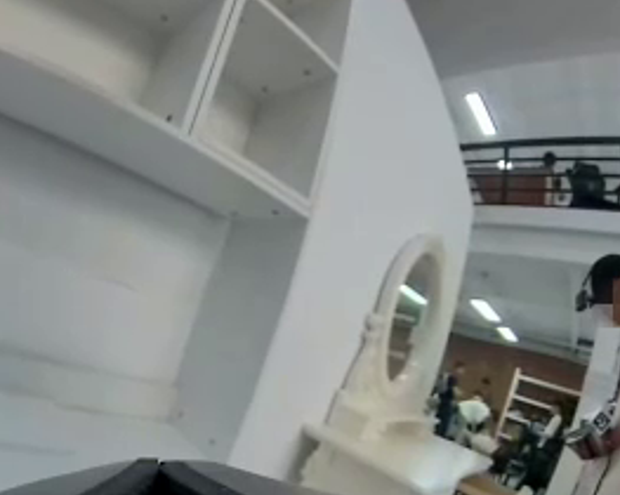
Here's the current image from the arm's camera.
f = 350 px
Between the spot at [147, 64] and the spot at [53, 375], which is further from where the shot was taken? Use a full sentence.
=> Between the spot at [53, 375] and the spot at [147, 64], the greater distance from the camera belongs to the spot at [147, 64].
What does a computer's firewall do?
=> It filters network traffic to block unwanted connections.
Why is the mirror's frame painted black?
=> It isn't black; the frame is white.
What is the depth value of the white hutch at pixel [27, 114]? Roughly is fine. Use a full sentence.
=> Along the camera's viewing axis, the white hutch at pixel [27, 114] is 17 inches out.
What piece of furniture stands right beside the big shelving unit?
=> A white vanity with an oval mirror stands next to the shelving unit.
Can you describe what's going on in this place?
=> This is a tilted view of a large indoor space, with tall white shelving filling the left side and a white vanity beside it. Several people are in the background on the right, below a railed upper level. Bright strip lights hang from the ceiling.
